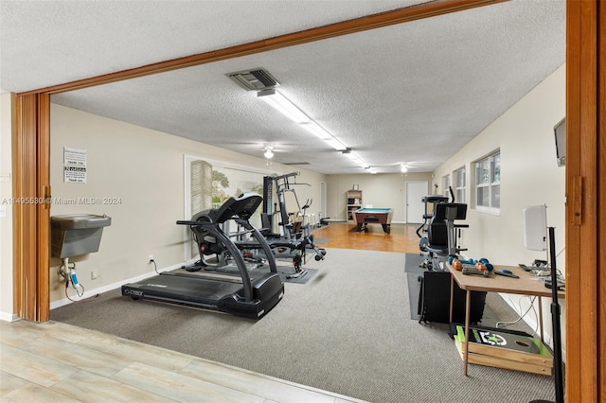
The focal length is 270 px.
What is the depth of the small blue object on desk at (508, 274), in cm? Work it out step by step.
Edges: (493, 272), (519, 277)
Physical size ≈ 19.6 cm
Apparent size = √((519 − 493)² + (277 − 272)²) = 26 px
Depth = focal length × physical size ÷ apparent size = 270 × 19.6 ÷ 26 = 203.5 cm
